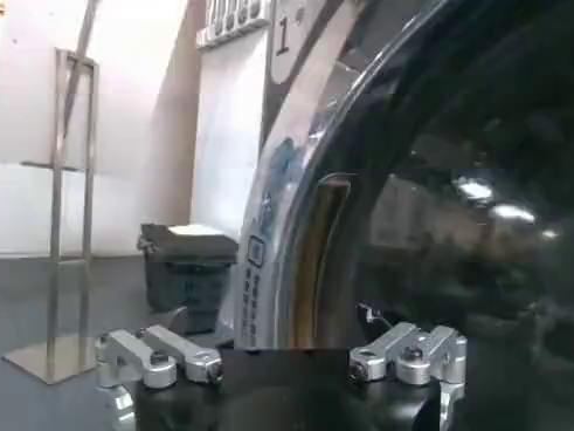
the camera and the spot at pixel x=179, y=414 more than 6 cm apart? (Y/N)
Y

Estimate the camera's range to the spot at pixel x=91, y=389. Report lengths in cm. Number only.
117.2

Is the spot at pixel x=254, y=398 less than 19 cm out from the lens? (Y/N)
Y

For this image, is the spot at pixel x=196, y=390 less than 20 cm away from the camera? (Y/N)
Y

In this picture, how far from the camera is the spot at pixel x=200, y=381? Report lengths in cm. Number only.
12.5

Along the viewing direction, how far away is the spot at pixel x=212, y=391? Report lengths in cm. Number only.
12.3

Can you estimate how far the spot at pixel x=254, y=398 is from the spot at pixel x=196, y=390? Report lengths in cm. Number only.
1.9

